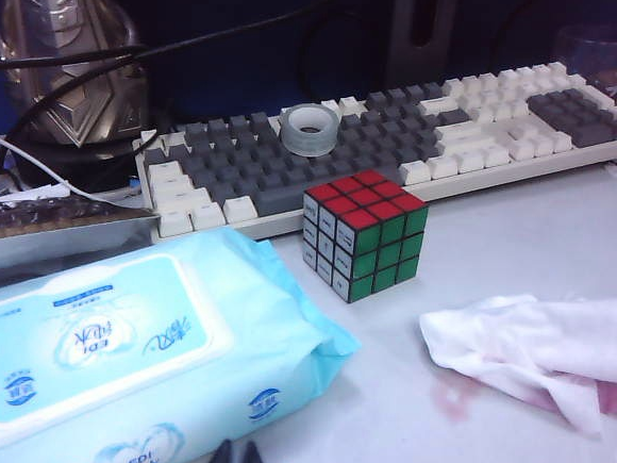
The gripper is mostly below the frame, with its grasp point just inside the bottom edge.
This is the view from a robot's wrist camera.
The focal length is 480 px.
Query: Determine if the light-blue plastic wipes packet is positioned left of the end effector. Yes or no?
Result: Yes.
Query: How far ahead of the fingertips is the light-blue plastic wipes packet, measured along the gripper's pointing direction? Answer in inches. Leave out the unit.
Result: 3.6
